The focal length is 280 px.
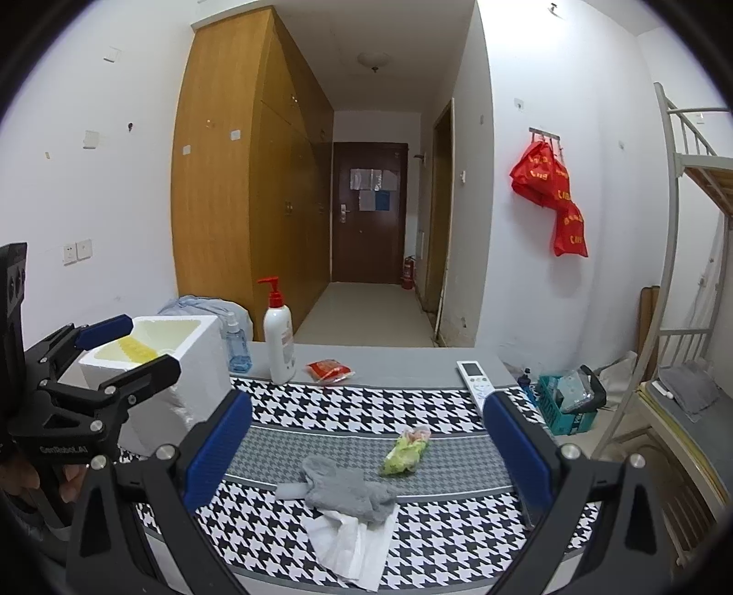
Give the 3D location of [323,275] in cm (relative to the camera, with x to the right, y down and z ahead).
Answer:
(-56.1, -46.9, 359.1)

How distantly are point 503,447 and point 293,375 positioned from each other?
49.6cm

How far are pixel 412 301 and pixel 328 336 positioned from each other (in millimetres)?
1316

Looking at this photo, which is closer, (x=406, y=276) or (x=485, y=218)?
(x=485, y=218)

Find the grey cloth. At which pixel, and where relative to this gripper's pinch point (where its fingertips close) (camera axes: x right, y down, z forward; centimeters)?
(348, 491), offset (-2.1, 16.2, 13.6)

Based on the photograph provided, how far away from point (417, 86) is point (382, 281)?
2704 millimetres

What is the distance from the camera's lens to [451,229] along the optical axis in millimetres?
1983

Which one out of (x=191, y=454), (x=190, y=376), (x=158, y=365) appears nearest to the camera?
(x=191, y=454)

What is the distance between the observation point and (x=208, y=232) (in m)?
1.418

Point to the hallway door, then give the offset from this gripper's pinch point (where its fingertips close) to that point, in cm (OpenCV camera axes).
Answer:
(368,212), offset (2.0, -141.7, 360.9)

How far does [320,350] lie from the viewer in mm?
641

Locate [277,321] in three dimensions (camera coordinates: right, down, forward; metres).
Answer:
(-0.154, 0.016, 0.469)

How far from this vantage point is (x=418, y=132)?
10.807 feet

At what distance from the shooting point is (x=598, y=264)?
1.236m

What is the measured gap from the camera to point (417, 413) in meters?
0.439

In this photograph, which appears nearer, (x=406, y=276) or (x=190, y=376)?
(x=190, y=376)

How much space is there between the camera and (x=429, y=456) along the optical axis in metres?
0.351

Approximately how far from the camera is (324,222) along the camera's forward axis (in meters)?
3.406

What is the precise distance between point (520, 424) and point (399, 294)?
3595 mm
